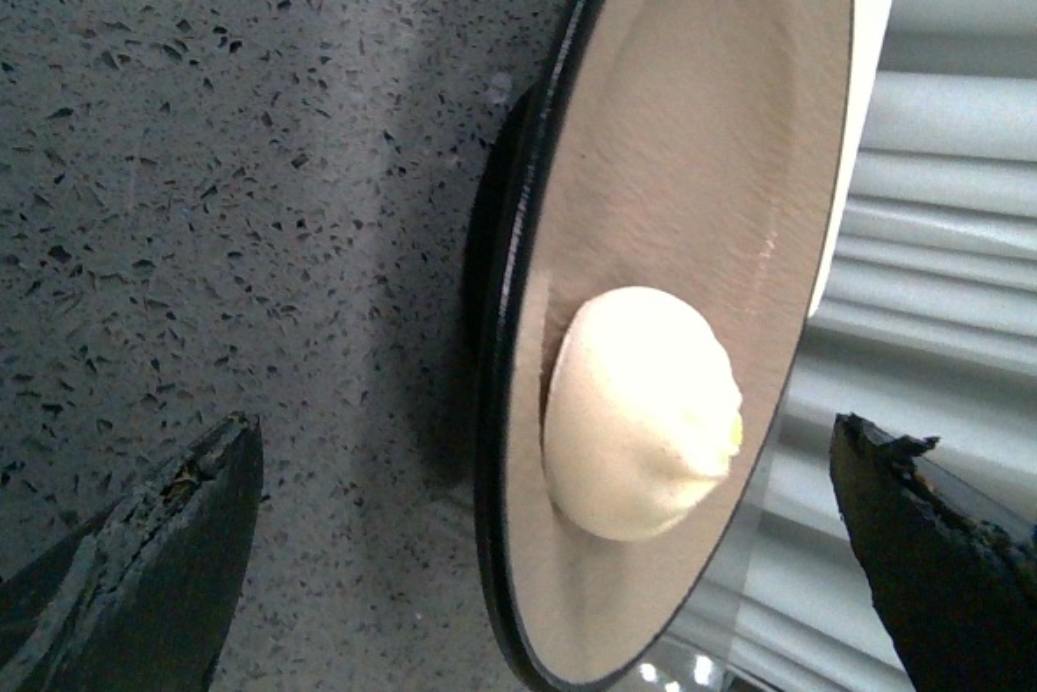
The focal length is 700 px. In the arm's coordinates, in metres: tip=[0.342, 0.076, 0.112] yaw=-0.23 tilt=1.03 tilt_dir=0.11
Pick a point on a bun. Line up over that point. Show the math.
Bun: at (644, 411)
Going straight down, the gripper lands at: (505, 428)
Offset right in the image ≈ 0.045 m
Offset up in the image ≈ -0.013 m (as if seen from straight overhead; perspective puts the point's pixel above the landing spot)
Image right, in the arm's axes = (cos(yaw), sin(yaw)) = (cos(-0.23), sin(-0.23)) = (0.974, -0.228)
Image up, in the arm's axes = (-sin(yaw), cos(yaw)) = (0.228, 0.974)
Move = offset right * image right + offset up * image up = 0.045 * (0.974, -0.228) + (-0.013) * (0.228, 0.974) = (0.041, -0.023) m
Target = tip + move = (0.342, 0.076) + (0.041, -0.023) = (0.383, 0.053) m
Distance to move = sqrt(0.041^2 + (-0.023)^2) = 0.047 m
Lined up already (within 0.02 m)? 0.047 >= 0.02, so no
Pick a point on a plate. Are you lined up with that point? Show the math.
Plate: at (686, 115)
Going straight down, the gripper lands at: (505, 428)
Offset right in the image ≈ 0.128 m
Offset up in the image ≈ 0.045 m
Image right, in the arm's axes = (cos(yaw), sin(yaw)) = (cos(-0.23), sin(-0.23)) = (0.974, -0.228)
Image up, in the arm's axes = (-sin(yaw), cos(yaw)) = (0.228, 0.974)
Move = offset right * image right + offset up * image up = 0.128 * (0.974, -0.228) + 0.045 * (0.228, 0.974) = (0.135, 0.015) m
Target = tip + move = (0.342, 0.076) + (0.135, 0.015) = (0.477, 0.091) m
Distance to move = sqrt(0.135^2 + 0.015^2) = 0.136 m
Lined up (within 0.02 m)? 0.136 >= 0.02, so no
